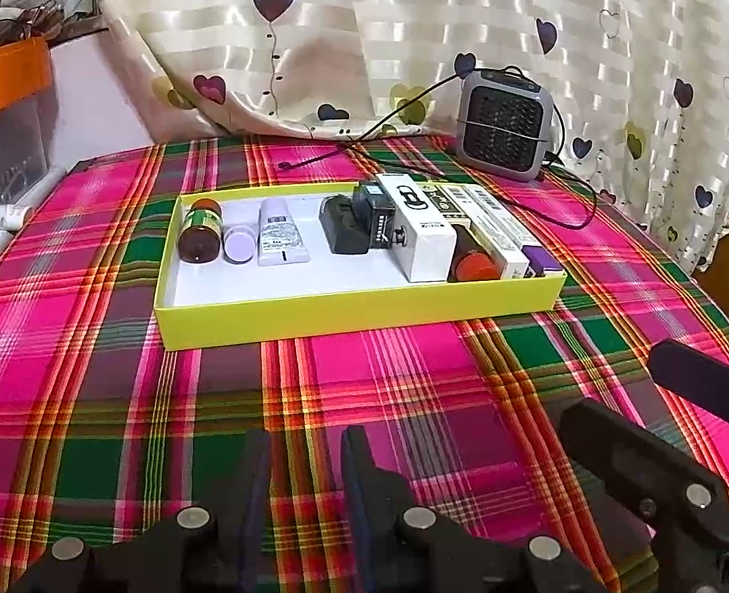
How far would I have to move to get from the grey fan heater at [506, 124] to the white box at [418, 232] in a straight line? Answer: 298 mm
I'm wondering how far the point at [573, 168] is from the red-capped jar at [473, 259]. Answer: 587 mm
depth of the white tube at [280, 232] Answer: 312 mm
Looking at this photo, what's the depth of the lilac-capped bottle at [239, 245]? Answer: 286 mm
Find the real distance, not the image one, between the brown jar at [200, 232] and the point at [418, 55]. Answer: 445 mm
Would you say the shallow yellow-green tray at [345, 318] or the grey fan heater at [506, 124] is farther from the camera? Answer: The grey fan heater
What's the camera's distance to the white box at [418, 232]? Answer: 274 mm
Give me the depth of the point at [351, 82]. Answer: 516 mm
